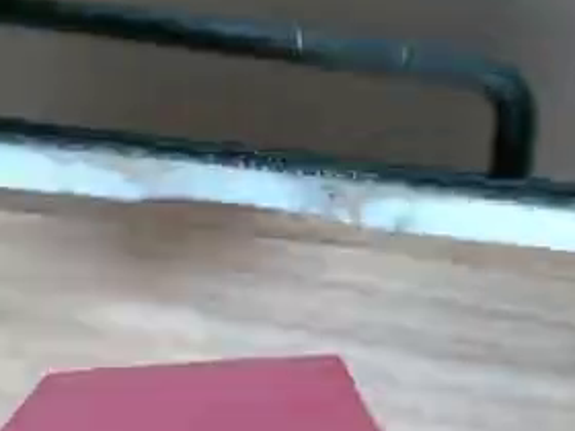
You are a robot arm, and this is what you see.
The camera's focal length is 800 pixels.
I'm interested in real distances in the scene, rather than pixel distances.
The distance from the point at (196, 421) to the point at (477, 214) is 8.8 cm.
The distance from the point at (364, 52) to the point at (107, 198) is 9.1 cm.
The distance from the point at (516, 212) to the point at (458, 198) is 1.3 cm.
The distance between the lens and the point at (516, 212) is 18.0 cm.
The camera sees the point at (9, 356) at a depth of 25.3 cm.
